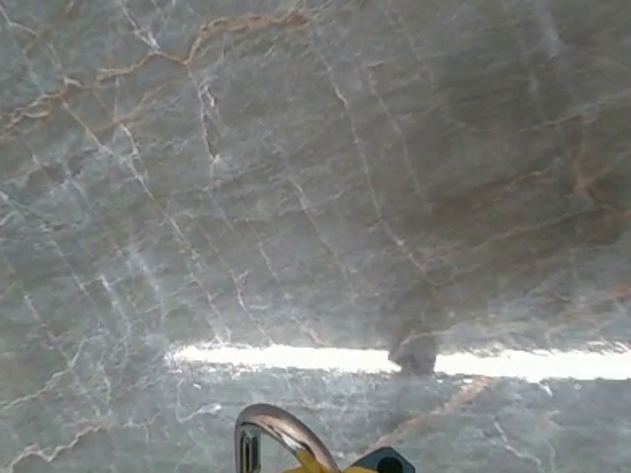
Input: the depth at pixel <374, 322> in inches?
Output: 5.9
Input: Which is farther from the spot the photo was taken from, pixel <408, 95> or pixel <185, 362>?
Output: pixel <185, 362>
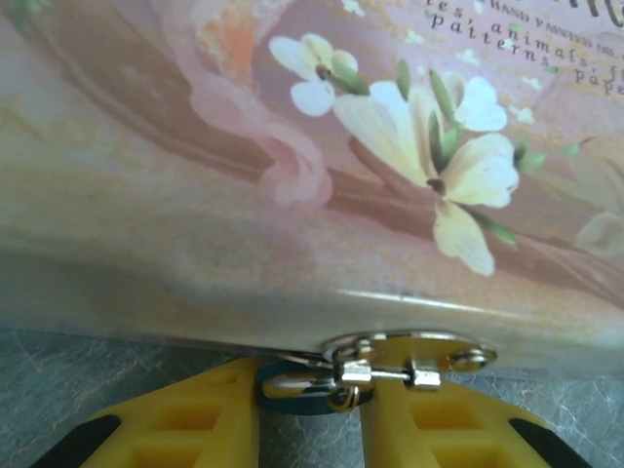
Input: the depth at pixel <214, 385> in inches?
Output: 3.0
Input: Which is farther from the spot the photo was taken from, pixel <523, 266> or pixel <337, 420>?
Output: pixel <337, 420>
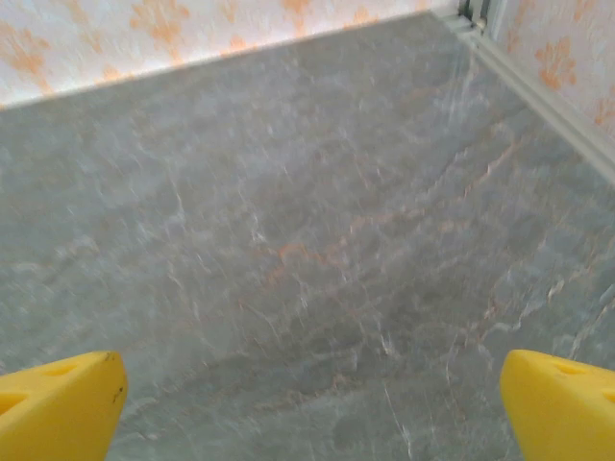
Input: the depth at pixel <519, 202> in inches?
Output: 9.1
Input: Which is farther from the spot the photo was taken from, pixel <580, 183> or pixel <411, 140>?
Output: pixel <411, 140>
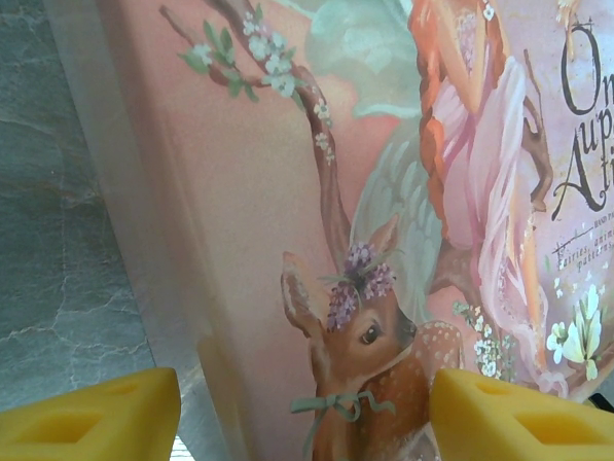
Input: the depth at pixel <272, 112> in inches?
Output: 2.6
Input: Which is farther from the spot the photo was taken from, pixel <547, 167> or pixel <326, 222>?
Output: pixel <547, 167>
